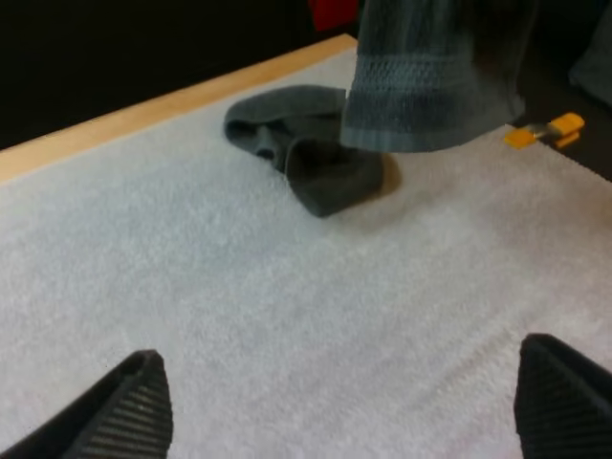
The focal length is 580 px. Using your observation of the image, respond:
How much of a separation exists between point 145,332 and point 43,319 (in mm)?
81

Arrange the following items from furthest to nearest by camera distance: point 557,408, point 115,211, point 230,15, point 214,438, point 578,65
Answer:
1. point 578,65
2. point 230,15
3. point 115,211
4. point 214,438
5. point 557,408

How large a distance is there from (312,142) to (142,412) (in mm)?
532

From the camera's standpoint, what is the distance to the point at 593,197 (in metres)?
0.643

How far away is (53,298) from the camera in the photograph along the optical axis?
0.480 m

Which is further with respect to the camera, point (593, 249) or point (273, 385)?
point (593, 249)

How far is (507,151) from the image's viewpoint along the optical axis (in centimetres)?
69.3

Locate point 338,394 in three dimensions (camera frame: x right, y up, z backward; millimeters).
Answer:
(15, -117, -441)

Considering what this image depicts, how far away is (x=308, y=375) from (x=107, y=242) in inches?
8.83

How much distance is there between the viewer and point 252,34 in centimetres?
94.7

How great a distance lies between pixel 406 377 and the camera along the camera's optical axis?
17.98 inches

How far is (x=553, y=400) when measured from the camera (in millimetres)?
86

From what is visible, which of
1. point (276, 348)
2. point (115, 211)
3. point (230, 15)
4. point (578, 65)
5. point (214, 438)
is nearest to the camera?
point (214, 438)

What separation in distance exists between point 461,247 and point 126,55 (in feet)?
1.855

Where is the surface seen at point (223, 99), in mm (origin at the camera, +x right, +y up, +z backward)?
(-117, 172, -715)

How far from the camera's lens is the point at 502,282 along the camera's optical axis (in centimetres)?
53.9

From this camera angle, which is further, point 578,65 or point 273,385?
point 578,65

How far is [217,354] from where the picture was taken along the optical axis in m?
0.456

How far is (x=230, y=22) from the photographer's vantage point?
2.984 ft

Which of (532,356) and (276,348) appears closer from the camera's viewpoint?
(532,356)

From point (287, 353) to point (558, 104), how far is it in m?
0.875

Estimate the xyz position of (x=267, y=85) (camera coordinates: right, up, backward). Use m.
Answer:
(-0.067, 0.198, -0.749)
